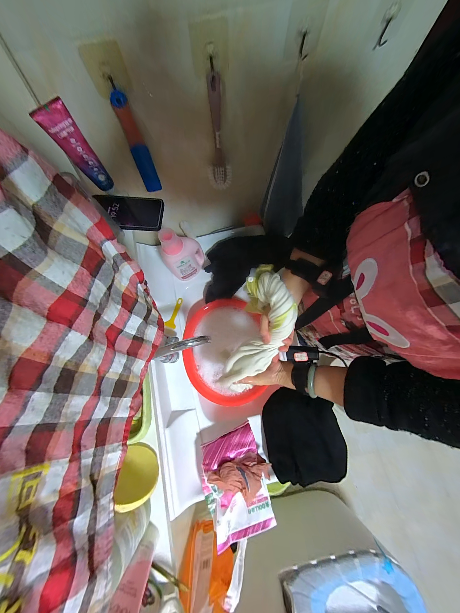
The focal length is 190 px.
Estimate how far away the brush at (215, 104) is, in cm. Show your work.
Edge pixels: (217, 71), (221, 188)
True size across the line of sight ≈ 25.1 cm
Apparent size = √((221 - 217)² + (188 - 71)²) = 117 px
Depth = focal length × true size / apparent size = 190 × 25.1 / 117 = 40.8 cm
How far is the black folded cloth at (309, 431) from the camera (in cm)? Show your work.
Edge pixels: (301, 393), (302, 487)
True size across the line of sight ≈ 26.3 cm
Apparent size = √((302 - 301)² + (487 - 393)²) = 94 px
Depth = focal length × true size / apparent size = 190 × 26.3 / 94 = 53.2 cm
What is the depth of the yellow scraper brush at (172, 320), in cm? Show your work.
Edge pixels: (178, 298), (171, 336)
True size across the line of sight ≈ 14.0 cm
Apparent size = √((178 - 171)² + (336 - 298)²) = 39 px
Depth = focal length × true size / apparent size = 190 × 14.0 / 39 = 68.2 cm
